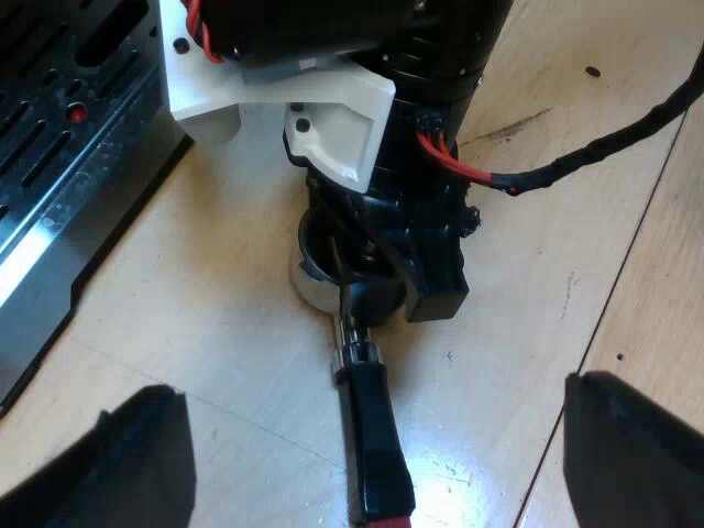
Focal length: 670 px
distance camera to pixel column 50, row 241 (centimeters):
32
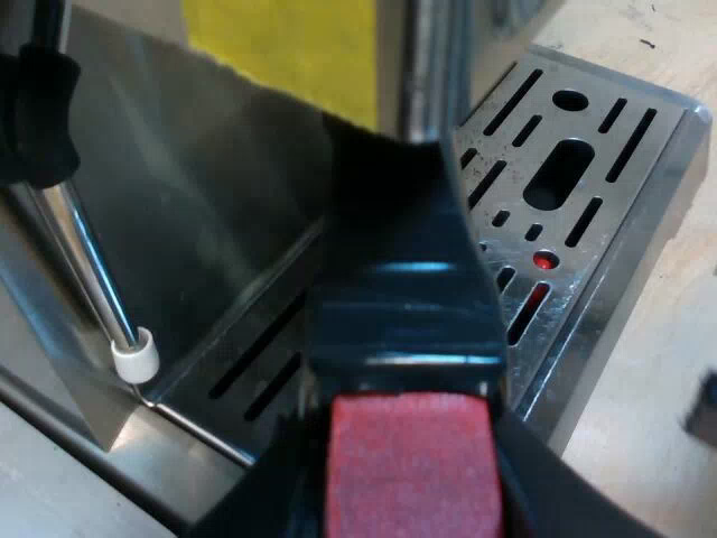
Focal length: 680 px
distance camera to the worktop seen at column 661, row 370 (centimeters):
32
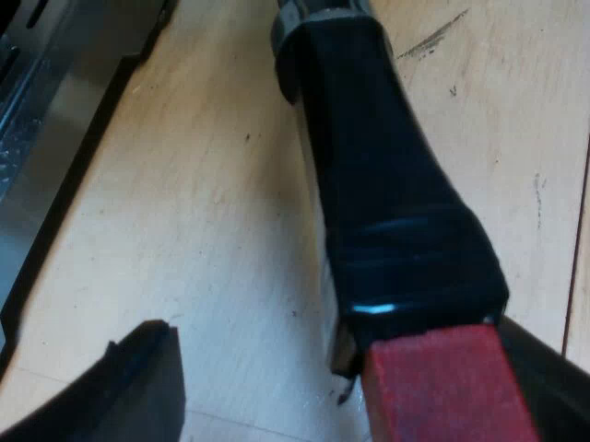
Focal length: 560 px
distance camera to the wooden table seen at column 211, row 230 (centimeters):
29
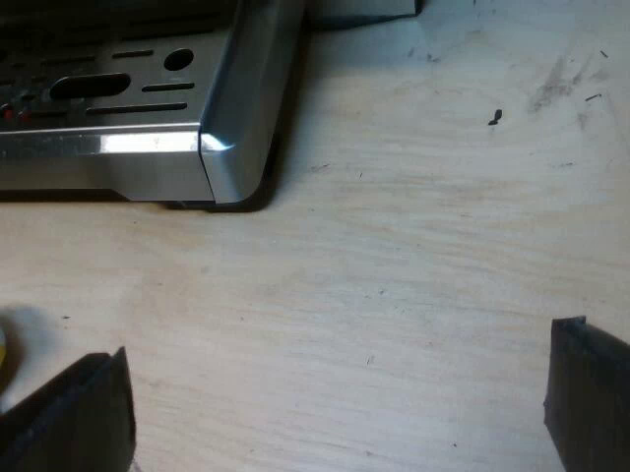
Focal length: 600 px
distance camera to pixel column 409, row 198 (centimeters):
35
